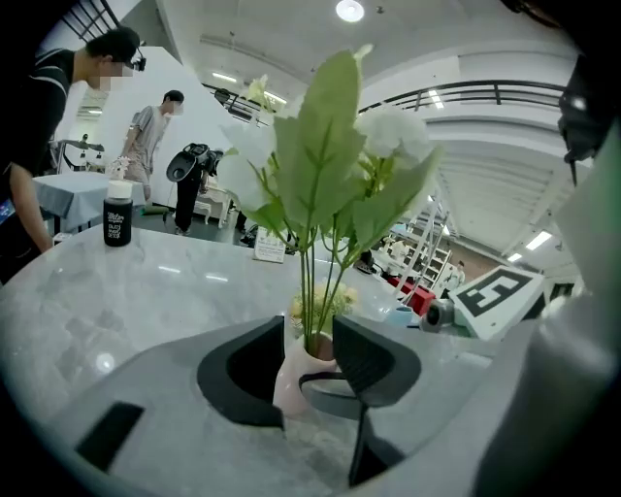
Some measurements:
For the point at (272, 270) versus the point at (210, 205), the deeper object is the point at (210, 205).
The photo places the point at (382, 207) at a depth of 7.2 cm.
In camera coordinates, the point at (319, 157) has a depth of 7.1 cm.
The point at (222, 143) lies at roughly 243.5 cm from the camera.
